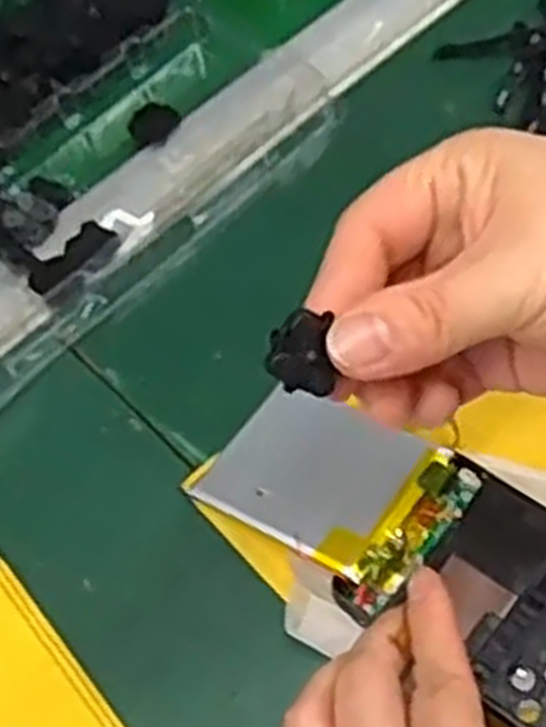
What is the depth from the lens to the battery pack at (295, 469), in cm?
40.0
